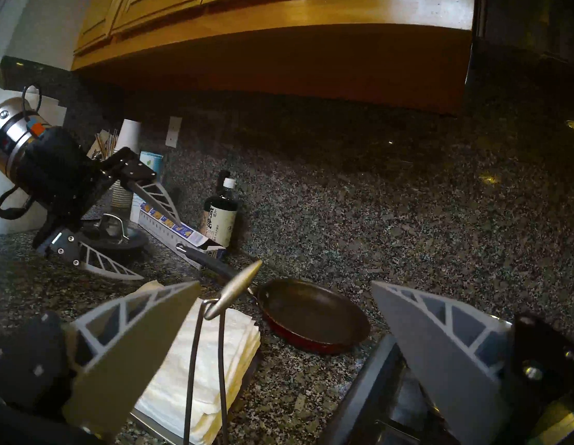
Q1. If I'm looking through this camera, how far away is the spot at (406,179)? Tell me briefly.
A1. About 506 millimeters from the camera.

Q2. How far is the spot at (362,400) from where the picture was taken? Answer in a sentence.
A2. It's 306 millimeters away.

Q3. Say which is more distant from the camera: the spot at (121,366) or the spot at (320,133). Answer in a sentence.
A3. That would be the spot at (320,133).

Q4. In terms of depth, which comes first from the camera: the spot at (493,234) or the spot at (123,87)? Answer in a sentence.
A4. That would be the spot at (493,234).

